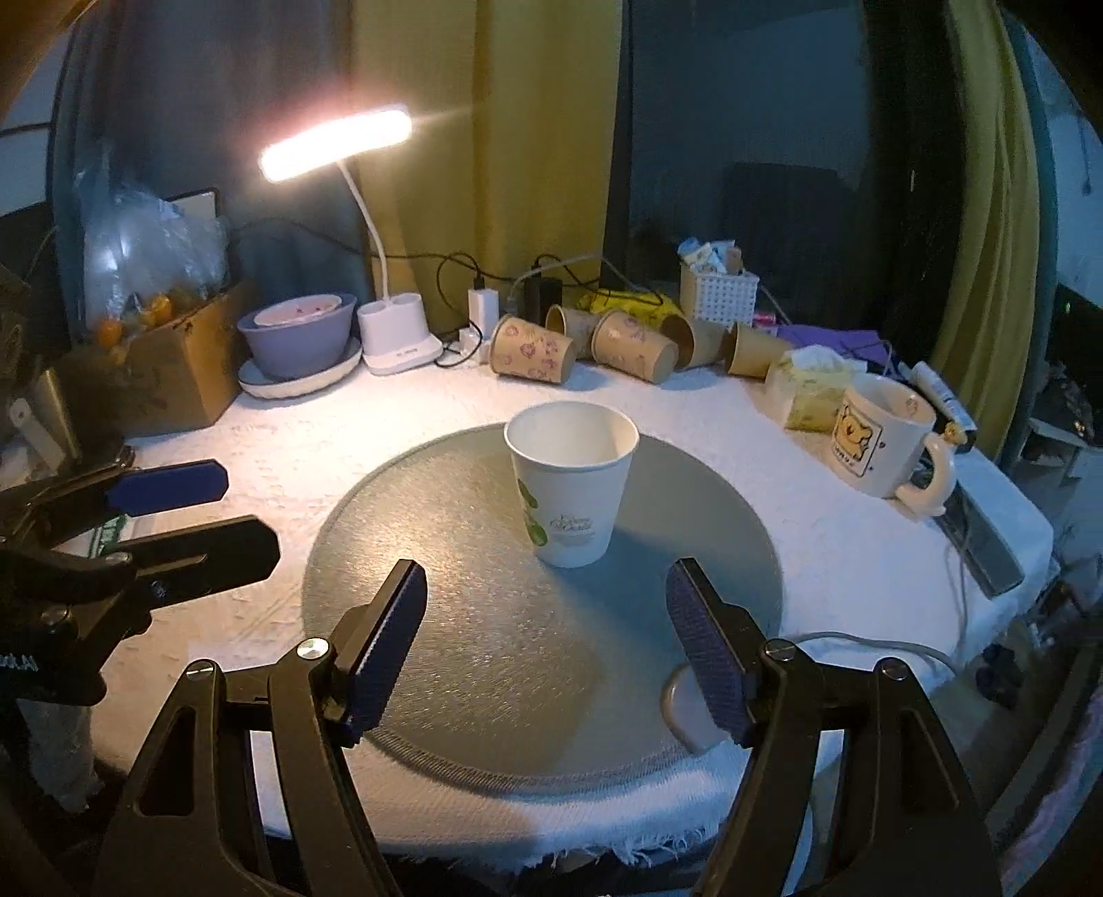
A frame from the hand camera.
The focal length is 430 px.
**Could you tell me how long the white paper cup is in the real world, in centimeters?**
The longest side of the white paper cup is approximately 9.6 cm.

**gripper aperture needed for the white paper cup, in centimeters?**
For the white paper cup, the width is 6.1 cm.

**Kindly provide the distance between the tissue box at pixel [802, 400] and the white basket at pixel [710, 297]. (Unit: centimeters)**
The tissue box at pixel [802, 400] and the white basket at pixel [710, 297] are 21.9 cm apart.

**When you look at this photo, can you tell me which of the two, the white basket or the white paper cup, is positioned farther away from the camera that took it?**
For the white basket versus the white paper cup, the deeper object is the white basket.

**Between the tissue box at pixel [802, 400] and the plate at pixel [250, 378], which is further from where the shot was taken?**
Of the two, the plate at pixel [250, 378] and the tissue box at pixel [802, 400], the farther is the plate.

